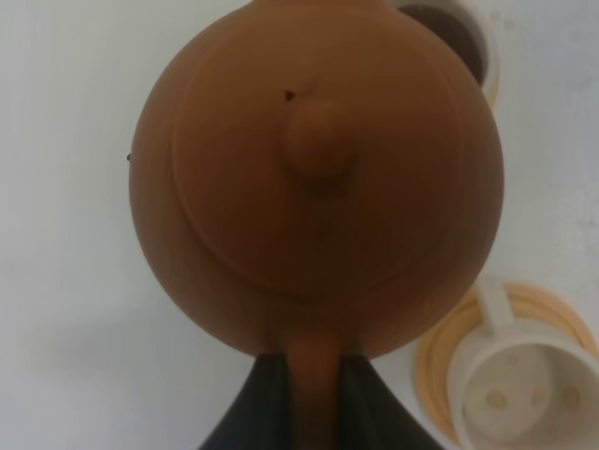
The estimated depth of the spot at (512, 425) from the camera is 0.224 metres.
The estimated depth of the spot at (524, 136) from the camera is 0.219 metres.
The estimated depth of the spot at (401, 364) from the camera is 0.236 metres.
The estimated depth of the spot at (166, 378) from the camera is 0.251 metres.
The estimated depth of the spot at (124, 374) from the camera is 0.252 metres.
